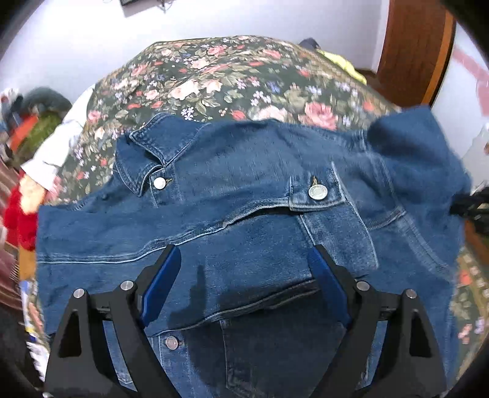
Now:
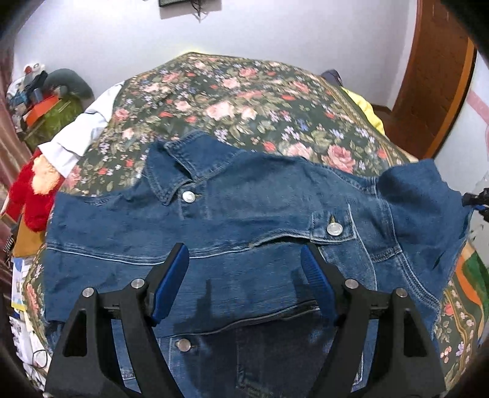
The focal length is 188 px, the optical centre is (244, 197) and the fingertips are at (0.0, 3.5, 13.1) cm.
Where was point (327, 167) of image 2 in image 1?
[305, 126]
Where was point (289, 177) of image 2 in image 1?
[261, 142]
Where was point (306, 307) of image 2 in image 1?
[293, 292]
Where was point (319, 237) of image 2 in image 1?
[299, 203]
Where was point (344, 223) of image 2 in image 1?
[329, 184]
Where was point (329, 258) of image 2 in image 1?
[314, 227]
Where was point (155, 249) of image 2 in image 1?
[133, 244]
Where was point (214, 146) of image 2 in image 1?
[179, 125]
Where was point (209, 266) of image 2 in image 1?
[184, 253]
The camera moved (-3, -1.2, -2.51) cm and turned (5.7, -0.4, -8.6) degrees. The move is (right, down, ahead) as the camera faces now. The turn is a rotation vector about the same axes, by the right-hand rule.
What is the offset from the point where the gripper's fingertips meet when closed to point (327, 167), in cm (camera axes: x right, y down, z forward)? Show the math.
Same point in image 1: (305, 126)
Lens distortion: too large to triangulate
Depth ≈ 23.9 cm
Right of the camera ≈ 11.4 cm
Down from the camera ≈ -4.1 cm
Offset = (right, down, depth) - fingertips = (11.4, -4.1, 23.9) - (0.0, 3.5, 13.1) = (11.4, -7.6, 10.8) cm
Is that point where the fingertips would close? no
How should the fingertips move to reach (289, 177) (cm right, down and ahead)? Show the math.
Same point in image 1: (261, 142)
Lens distortion: small
With the camera's turn undone = (261, 142) rotated by (-5.7, 0.4, 8.6) degrees = (268, 165)
Disparity in x = 268 - 289 = -21 px
Pixels from centre = 268 - 244 = 24 px
Depth = (focal length * move right - pixels from centre * move ahead) / disparity = (188 * (-3) - 24 * (-2.51)) / (-21) = (-564 - (-60.24)) / (-21) = -503.76 / (-21) = 24.0 cm
Right of the camera ≈ 5.9 cm
Down from the camera ≈ -2.7 cm
Offset = (right, down, depth) - fingertips = (5.9, -2.7, 24.0) - (0.0, 3.5, 13.1) = (5.9, -6.2, 10.9) cm
Is that point where the fingertips would close? no
